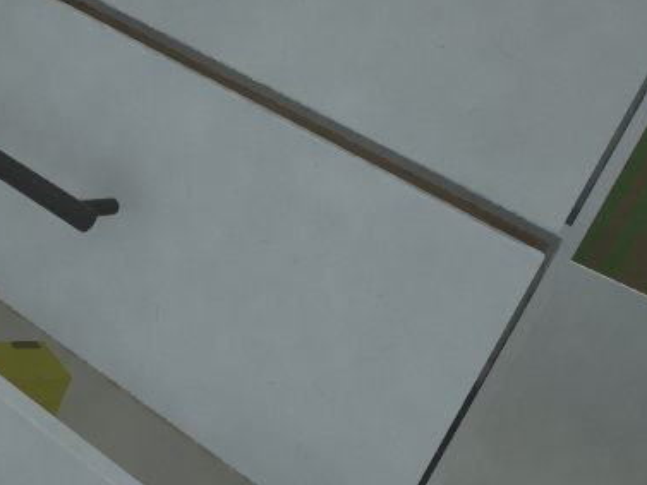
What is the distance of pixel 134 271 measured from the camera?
0.350 meters

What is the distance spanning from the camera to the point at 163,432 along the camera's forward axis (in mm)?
627

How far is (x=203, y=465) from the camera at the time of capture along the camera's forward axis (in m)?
0.612

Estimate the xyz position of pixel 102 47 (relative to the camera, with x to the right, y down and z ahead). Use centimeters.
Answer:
(-10.2, -9.0, 34.5)

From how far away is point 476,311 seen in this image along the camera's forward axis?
0.301 metres

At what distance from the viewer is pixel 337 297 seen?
1.047 ft

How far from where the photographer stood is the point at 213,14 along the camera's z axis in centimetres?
32.5

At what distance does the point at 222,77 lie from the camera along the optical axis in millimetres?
641

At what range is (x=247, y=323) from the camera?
33.4cm

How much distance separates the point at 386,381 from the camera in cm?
31.5
